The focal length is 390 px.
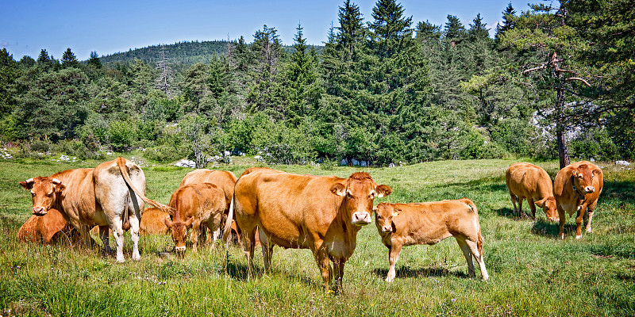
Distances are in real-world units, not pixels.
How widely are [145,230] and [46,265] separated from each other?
4.56m

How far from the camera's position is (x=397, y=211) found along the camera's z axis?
26.0ft

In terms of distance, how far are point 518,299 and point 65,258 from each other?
7761mm

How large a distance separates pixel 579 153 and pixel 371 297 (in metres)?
34.1

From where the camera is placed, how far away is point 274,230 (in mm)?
6664

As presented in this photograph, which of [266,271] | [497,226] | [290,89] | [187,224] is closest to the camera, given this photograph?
[266,271]

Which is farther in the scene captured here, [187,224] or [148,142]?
[148,142]

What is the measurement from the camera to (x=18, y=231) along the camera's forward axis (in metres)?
9.66

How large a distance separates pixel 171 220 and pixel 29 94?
71.3m

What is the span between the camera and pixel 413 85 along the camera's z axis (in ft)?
161

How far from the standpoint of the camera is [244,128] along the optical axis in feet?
167

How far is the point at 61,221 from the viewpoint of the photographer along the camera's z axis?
9688mm

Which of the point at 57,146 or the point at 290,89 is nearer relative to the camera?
the point at 57,146

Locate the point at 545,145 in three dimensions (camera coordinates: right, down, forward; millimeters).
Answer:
(20130, -1155, 34562)

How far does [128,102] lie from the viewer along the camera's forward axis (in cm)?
7150

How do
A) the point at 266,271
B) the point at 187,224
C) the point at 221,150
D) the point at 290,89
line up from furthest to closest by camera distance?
the point at 290,89
the point at 221,150
the point at 187,224
the point at 266,271

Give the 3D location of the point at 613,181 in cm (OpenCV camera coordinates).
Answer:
(1264, 96, 1670)

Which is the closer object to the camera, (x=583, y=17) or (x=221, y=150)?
(x=583, y=17)

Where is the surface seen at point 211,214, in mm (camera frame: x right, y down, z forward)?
(-2516, 1329, 9305)

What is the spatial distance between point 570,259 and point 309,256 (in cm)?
581

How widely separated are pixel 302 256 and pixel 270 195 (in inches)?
120

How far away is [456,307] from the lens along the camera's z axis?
523cm

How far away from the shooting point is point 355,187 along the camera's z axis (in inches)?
220
